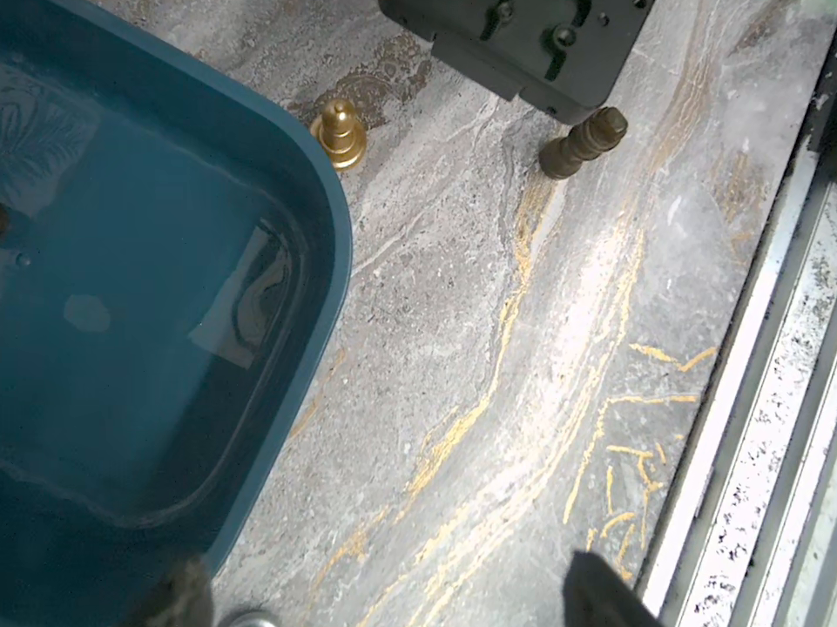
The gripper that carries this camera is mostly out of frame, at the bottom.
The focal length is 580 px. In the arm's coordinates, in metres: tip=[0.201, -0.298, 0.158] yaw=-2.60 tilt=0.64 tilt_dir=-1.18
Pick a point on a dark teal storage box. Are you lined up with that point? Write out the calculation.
Dark teal storage box: pixel (8, 484)
Where the gripper would land if it went straight down: (355, 450)
Error right in the image ≈ -0.129 m
Error up in the image ≈ -0.009 m
Image right, in the arm's axes = (cos(yaw), sin(yaw)) = (cos(-2.60), sin(-2.60)) = (-0.857, -0.516)
Image up, in the arm's axes = (-sin(yaw), cos(yaw)) = (0.516, -0.857)
Move = error right · image right + error up · image up = -0.129 · (-0.857, -0.516) + (-0.009) · (0.516, -0.857) = (0.106, 0.074) m
Target = tip + move = (0.201, -0.298) + (0.106, 0.074) = (0.307, -0.224) m
Distance to move = √(0.106² + 0.074²) = 0.129 m
Lined up (within 0.02 m)? 0.129 ≥ 0.02, so no
